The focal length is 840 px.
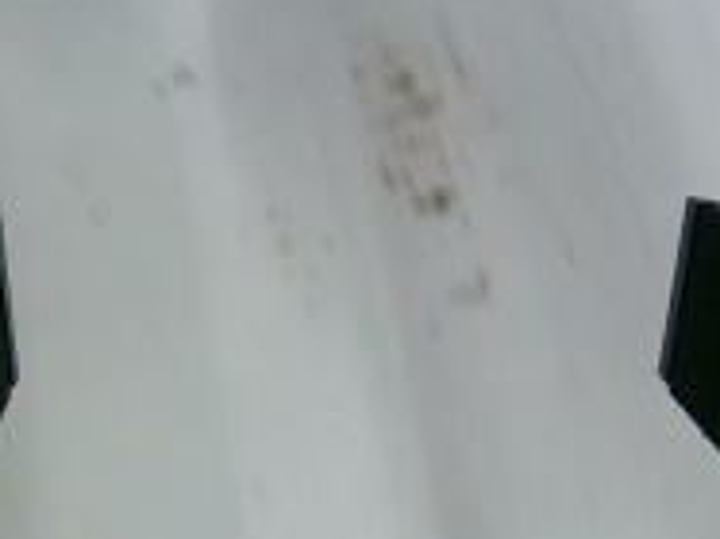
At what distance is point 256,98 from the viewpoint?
30.4 cm

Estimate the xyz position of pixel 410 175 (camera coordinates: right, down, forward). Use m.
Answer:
(0.017, -0.034, 0.298)

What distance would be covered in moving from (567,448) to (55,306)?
0.581ft

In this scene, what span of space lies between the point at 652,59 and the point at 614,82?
0.054ft

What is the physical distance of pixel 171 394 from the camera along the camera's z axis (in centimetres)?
28.2

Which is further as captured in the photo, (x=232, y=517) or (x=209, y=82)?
(x=209, y=82)

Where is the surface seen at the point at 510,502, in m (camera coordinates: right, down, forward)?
(0.045, 0.072, 0.276)

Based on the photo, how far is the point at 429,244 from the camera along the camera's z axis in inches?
11.53

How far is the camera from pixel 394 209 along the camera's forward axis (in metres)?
0.29

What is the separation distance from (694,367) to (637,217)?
0.656 ft

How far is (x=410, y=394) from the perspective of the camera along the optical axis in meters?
0.28

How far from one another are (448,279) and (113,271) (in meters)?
0.12

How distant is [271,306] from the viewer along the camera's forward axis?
288mm

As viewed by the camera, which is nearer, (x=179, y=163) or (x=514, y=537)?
(x=514, y=537)

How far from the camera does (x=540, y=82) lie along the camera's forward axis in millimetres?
305

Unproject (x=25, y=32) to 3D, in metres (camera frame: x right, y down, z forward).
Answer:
(-0.132, -0.093, 0.309)

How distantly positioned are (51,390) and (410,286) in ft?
0.42

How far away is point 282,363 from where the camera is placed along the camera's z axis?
284mm

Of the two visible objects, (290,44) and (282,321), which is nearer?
(282,321)

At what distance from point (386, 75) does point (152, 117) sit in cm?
8.8

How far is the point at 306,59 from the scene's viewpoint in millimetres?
307
